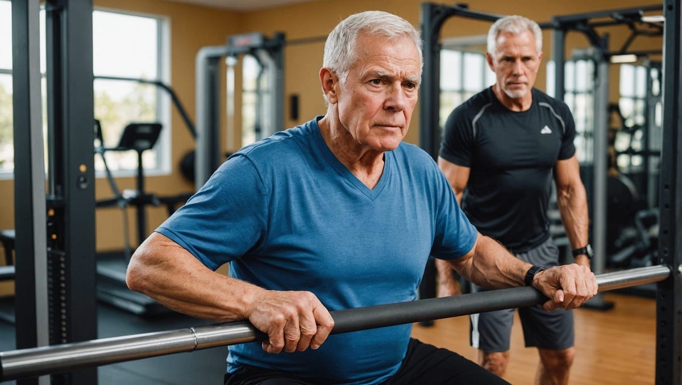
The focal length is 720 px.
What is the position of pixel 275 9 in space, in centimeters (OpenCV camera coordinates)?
(-74, -207, 811)

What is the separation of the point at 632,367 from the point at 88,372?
2624mm

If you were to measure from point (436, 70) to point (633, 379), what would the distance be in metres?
1.89

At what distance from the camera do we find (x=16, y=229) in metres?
2.10

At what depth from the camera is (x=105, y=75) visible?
6.79 metres

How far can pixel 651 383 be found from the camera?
329cm

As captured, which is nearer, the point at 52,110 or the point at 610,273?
the point at 610,273

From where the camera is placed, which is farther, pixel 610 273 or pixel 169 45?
pixel 169 45

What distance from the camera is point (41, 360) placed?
954 mm

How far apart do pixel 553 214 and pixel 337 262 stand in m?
4.38

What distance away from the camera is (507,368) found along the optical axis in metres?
3.47

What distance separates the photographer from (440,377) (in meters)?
1.50

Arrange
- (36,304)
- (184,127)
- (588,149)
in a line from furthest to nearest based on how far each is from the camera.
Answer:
(184,127)
(588,149)
(36,304)

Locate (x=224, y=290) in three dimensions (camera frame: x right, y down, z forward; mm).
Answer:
(-196, 165, 1201)

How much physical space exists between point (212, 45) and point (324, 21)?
1.26 meters

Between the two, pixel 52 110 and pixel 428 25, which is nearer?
pixel 52 110

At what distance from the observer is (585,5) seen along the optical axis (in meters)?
6.14

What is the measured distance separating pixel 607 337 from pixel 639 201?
2309 mm

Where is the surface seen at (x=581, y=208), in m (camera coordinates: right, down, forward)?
(0.83, 0.06, 2.47)

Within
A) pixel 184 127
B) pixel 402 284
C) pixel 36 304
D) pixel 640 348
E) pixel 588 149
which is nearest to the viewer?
pixel 402 284

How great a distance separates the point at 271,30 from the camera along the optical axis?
26.7 ft

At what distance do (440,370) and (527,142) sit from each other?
1058mm

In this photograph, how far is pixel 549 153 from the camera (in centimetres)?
236
